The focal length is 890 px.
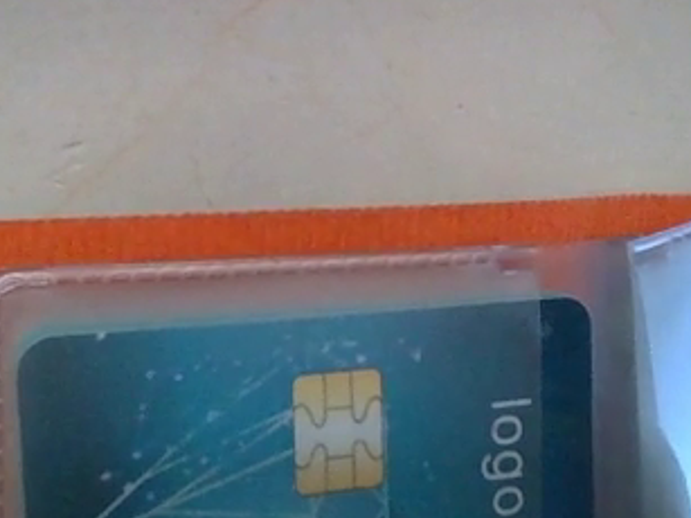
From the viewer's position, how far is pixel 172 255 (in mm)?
78

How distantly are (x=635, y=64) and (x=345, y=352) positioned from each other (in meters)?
0.049

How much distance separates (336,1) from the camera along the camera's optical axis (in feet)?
0.304

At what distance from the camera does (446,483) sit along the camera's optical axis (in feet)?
0.261

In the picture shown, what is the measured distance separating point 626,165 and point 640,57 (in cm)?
1.2

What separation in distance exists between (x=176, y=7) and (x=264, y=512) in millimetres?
51

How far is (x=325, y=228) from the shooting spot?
0.264 feet

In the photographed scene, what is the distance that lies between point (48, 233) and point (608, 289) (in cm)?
5.3

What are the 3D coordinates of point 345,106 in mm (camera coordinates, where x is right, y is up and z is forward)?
(0, 16, 94)

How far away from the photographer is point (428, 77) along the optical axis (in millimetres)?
95

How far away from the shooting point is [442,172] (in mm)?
96

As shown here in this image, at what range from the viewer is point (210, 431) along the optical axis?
74mm

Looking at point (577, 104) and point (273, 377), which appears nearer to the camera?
point (273, 377)

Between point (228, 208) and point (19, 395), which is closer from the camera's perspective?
point (19, 395)

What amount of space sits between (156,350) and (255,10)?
0.039 metres

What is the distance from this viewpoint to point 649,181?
0.327 ft

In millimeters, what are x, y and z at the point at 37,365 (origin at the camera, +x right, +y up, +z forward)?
(-25, -9, 72)

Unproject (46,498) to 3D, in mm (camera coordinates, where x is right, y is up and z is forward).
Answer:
(-24, -20, 72)

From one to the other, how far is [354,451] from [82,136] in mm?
42

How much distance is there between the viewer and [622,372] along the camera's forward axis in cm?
8.7

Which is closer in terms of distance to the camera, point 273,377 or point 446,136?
point 273,377
